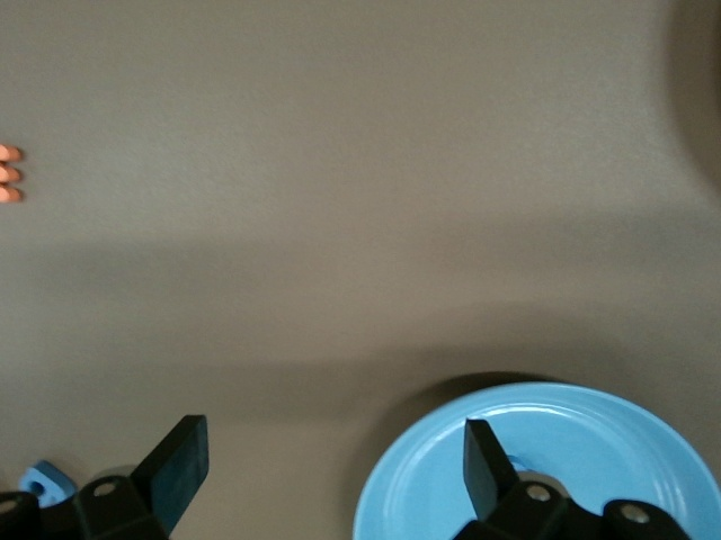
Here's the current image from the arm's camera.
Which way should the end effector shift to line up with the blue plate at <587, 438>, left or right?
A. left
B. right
B
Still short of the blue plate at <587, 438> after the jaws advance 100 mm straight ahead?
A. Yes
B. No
B
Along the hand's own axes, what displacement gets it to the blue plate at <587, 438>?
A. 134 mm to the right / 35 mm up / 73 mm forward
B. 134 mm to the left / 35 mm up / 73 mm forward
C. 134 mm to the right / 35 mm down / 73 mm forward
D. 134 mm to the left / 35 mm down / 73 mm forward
C
